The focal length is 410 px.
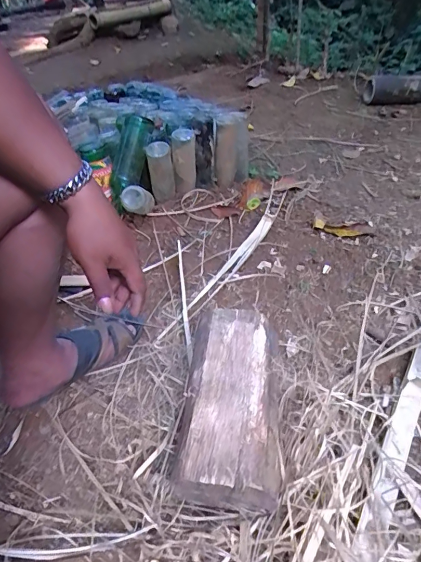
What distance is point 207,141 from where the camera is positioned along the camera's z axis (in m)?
1.068

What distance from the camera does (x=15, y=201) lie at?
471 mm

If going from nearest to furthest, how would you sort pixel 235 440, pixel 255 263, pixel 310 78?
pixel 235 440 < pixel 255 263 < pixel 310 78

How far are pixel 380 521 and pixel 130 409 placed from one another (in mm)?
398

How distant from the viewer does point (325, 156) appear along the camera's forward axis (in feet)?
4.259

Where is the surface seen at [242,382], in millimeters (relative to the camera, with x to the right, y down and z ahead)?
(44, 136, 551)

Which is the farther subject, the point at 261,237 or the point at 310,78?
the point at 310,78

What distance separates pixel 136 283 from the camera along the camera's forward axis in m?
0.490

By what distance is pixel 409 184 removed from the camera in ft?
3.728

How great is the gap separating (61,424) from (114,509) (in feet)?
0.596

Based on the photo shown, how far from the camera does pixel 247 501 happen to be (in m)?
0.492

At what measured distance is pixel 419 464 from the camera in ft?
1.861

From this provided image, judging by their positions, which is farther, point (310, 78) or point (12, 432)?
point (310, 78)

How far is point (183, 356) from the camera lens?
0.746 m

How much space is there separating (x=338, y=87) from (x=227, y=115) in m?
1.008

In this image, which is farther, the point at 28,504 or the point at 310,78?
the point at 310,78

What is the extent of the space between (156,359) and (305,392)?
26.7 cm

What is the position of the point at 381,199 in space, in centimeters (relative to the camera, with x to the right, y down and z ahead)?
(45.6, -21.7, 109.1)

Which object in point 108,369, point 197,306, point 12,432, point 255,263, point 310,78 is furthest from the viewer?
point 310,78

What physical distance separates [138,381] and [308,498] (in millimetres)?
335

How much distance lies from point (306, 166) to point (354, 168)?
145 millimetres

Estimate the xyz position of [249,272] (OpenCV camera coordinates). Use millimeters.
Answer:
(84, -18, 891)

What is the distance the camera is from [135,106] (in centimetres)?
124.8
